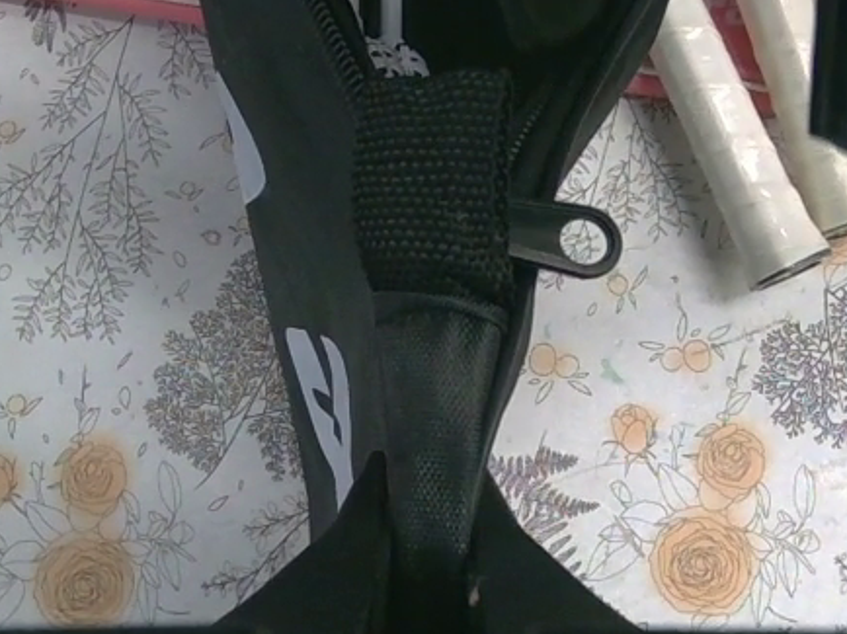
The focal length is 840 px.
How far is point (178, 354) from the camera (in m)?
0.336
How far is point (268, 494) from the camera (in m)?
0.327
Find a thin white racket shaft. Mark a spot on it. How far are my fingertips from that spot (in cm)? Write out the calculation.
Where the fingertips would meet: at (434, 469), depth ≈ 14.9 cm
Thin white racket shaft: at (773, 229), depth ≈ 30.2 cm
Forward = object depth - fingertip depth = 30.2 - 14.9 = 15.3 cm
Right of the fingertips ≈ 12.0 cm
Down from the fingertips ≈ -6.7 cm
Straight-line distance = sqrt(forward^2 + right^2 + down^2) = sqrt(15.3^2 + 12.0^2 + (-6.7)^2) = 20.6 cm
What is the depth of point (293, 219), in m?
0.200
